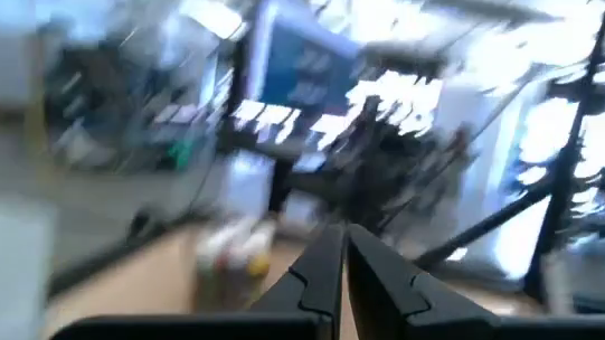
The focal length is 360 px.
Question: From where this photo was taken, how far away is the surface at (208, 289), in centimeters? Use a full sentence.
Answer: From the viewpoint of this photo, the surface at (208, 289) is 42.7 centimeters away.

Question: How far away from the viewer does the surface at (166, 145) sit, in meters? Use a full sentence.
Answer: The camera is separated from the surface at (166, 145) by 4.193 meters.

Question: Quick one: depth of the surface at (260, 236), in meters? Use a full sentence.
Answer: From the lens, the surface at (260, 236) is about 0.509 meters away.

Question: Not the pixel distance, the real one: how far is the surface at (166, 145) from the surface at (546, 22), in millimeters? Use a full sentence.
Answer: The distance from the surface at (166, 145) to the surface at (546, 22) is 4058 millimeters.

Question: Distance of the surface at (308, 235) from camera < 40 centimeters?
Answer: No

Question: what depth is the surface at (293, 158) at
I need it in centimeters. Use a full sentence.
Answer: Relative to the camera, the surface at (293, 158) sits at a depth of 124.1 centimeters.

